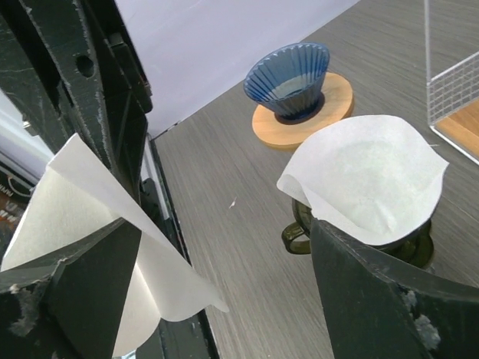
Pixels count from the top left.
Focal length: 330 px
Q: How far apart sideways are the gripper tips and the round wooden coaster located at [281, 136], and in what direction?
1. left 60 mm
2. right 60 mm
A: 2.
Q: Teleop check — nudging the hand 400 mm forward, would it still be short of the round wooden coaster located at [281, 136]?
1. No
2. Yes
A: 1.
